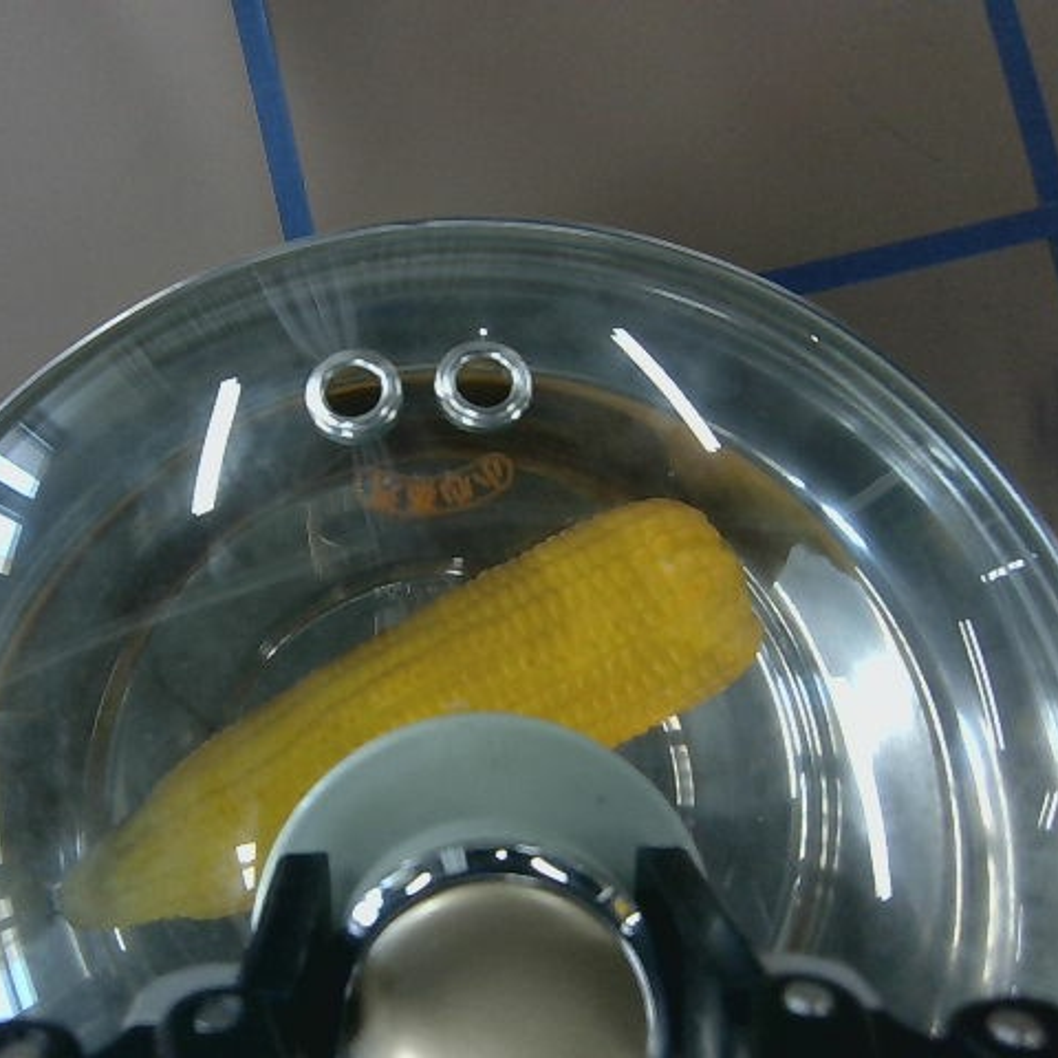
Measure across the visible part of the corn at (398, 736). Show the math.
Real span ~ 17.0 cm
Edge pixels: (64, 910), (737, 561)
Span in the image = sqrt((737 - 64)**2 + (910 - 561)**2) = 758 px
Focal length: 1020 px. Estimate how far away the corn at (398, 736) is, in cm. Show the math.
Distance from the camera = focal length * real span / span in the image = 1020 * 17.0 / 758 = 22.9 cm
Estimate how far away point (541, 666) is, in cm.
22.6
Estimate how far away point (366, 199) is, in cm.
33.0
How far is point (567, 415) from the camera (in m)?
0.23
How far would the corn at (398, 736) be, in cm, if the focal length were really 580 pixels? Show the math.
Distance from the camera = focal length * real span / span in the image = 580 * 17.0 / 758 = 13.0 cm
